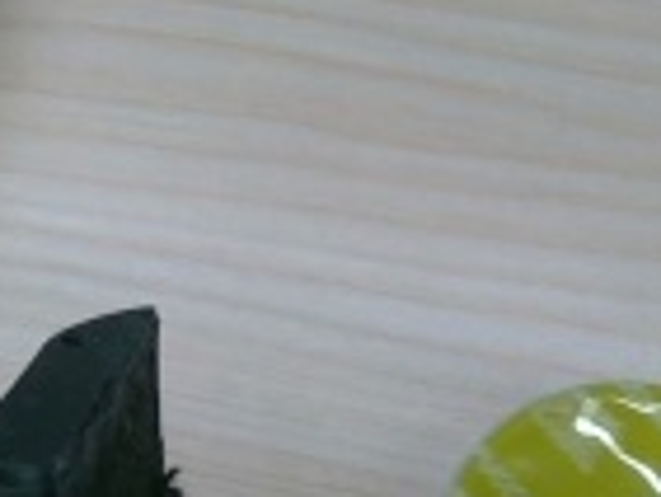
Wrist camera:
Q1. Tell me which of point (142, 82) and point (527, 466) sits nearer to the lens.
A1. Point (527, 466), by the look of it.

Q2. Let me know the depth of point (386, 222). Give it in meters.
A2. I'd say 0.194 m.

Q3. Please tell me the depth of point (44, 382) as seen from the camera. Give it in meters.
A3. Close to 0.084 m.

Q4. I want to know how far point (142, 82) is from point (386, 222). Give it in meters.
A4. Approximately 0.062 m.

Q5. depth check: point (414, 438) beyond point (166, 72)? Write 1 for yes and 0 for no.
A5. 0

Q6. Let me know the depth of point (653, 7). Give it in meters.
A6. I'd estimate 0.217 m.

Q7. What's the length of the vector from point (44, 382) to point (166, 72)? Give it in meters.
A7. That's roughly 0.141 m.

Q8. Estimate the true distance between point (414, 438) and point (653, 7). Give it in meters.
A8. It's about 0.109 m.

